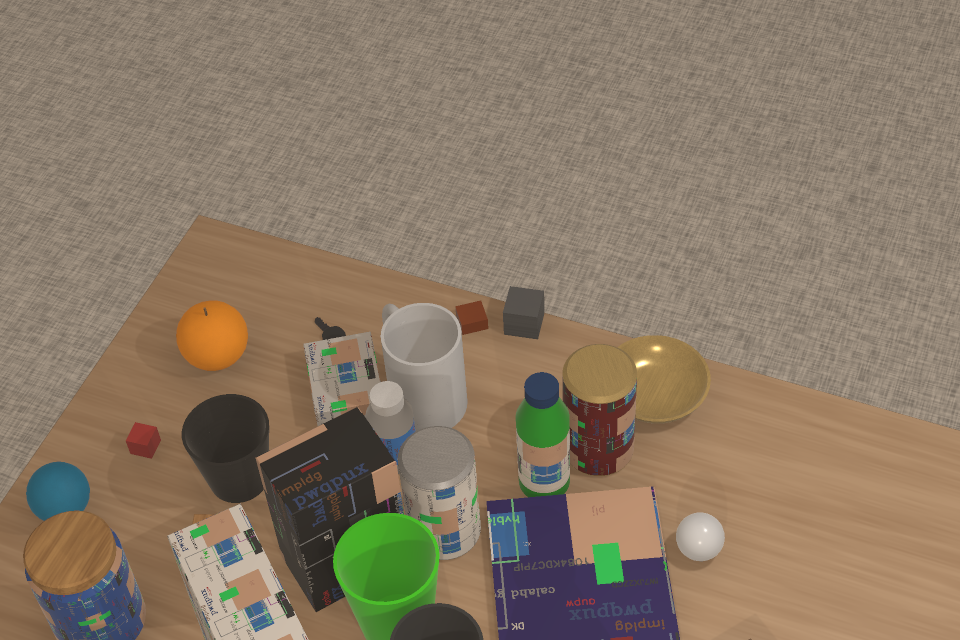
- Compared with pixel (103, 452), is the jar at pixel (83, 579) farther from the camera?
Options: Yes | No
- No
- what is distance between the bowl at pixel (667, 378) and the jar at pixel (83, 579)
Roughly is fine.
- 2 ft.
- What distance is there between the mug at pixel (424, 343) and the box at pixel (326, 496)?
Options: 2 ft | 1 ft
- 1 ft
- Which is at a greater distance from the camera, the bowl at pixel (667, 378) or the box at pixel (326, 496)?
Options: the bowl | the box
- the bowl
- whats closer to the camera pixel (166, 245) or pixel (206, 407)
Options: pixel (206, 407) | pixel (166, 245)
- pixel (206, 407)
- How far away from the viewer does pixel (523, 348) sit?
Options: 8 ft | 13 ft | 5 ft
- 5 ft
- Which of these is closer to the viewer: the mug at pixel (424, 343) or pixel (316, 481)?
Options: the mug at pixel (424, 343) | pixel (316, 481)
- pixel (316, 481)
